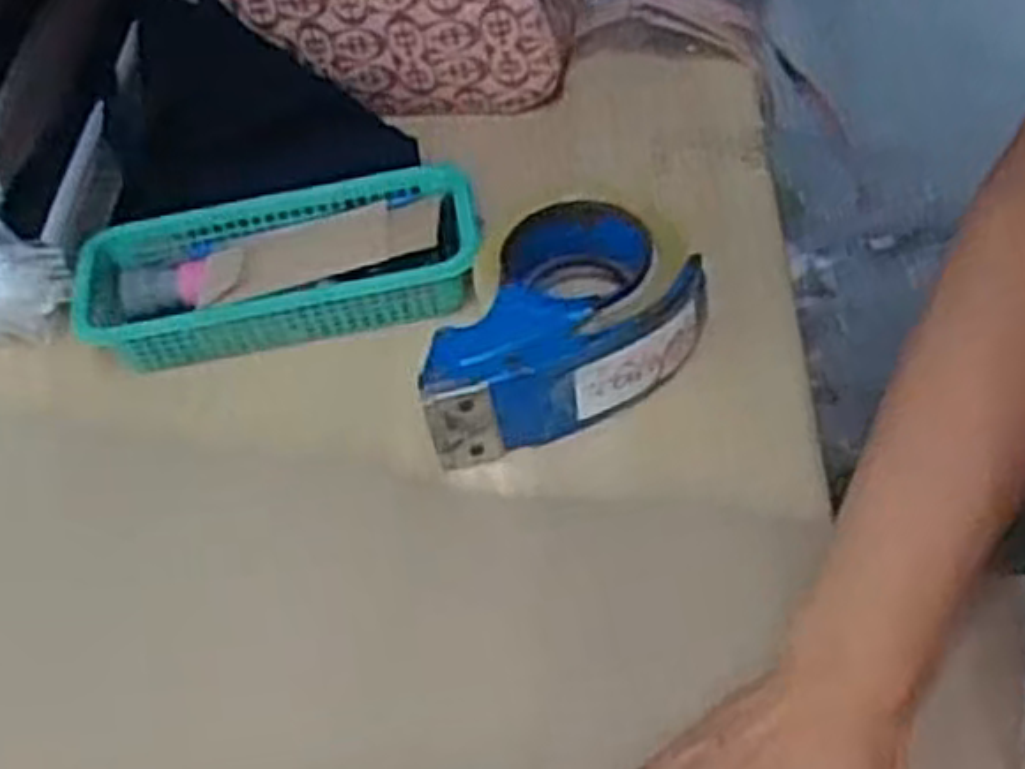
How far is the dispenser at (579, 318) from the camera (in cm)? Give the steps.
Opposite edges: (635, 217), (447, 469)
Physical span: about 16.6 cm
Apparent span = sqrt((635 - 447)^2 + (469 - 217)^2) = 314 px
Focal length: about 1260 px
Depth = focal length * physical span / apparent span = 1260 * 16.6 / 314 = 66.6 cm
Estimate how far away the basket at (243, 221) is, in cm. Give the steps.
Opposite edges: (71, 310), (482, 234)
Physical span: about 23.7 cm
Apparent span = sqrt((482 - 71)^2 + (310 - 234)^2) = 418 px
Depth = focal length * physical span / apparent span = 1260 * 23.7 / 418 = 71.4 cm
